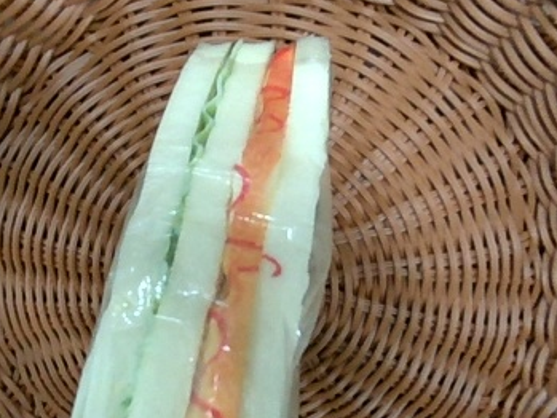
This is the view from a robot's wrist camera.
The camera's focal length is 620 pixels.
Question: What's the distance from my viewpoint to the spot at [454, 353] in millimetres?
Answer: Approximately 234 mm.

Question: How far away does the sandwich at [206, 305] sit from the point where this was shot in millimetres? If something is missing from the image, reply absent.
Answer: Approximately 144 mm.

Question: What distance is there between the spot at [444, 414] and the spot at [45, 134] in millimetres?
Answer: Approximately 189 mm.

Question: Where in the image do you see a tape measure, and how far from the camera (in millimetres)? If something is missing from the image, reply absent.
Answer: absent

